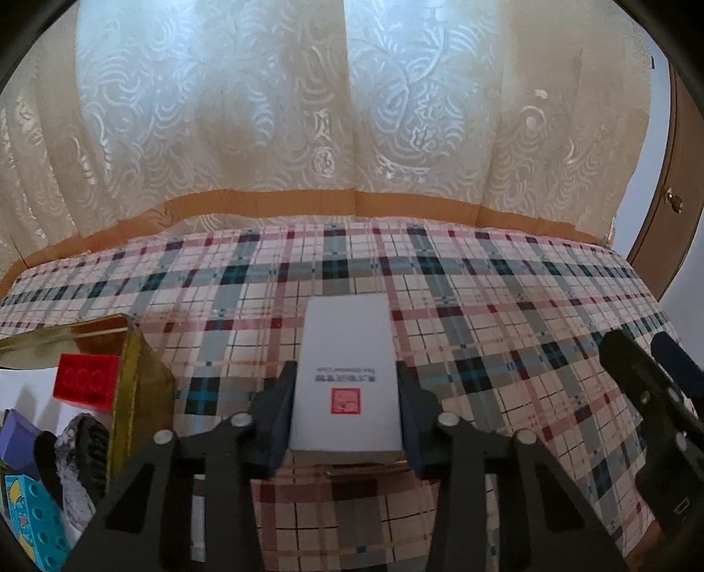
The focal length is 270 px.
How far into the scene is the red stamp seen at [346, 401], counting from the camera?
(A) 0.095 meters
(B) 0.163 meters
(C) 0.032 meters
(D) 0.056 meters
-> A
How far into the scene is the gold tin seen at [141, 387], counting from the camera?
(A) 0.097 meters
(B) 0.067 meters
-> A
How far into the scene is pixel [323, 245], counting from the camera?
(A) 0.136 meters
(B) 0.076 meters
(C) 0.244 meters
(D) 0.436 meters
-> C
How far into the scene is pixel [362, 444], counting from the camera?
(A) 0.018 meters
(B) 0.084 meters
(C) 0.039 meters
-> B
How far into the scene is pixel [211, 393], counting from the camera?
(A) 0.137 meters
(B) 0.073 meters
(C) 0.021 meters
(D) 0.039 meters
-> A
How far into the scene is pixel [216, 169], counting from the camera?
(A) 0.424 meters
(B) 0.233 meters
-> B
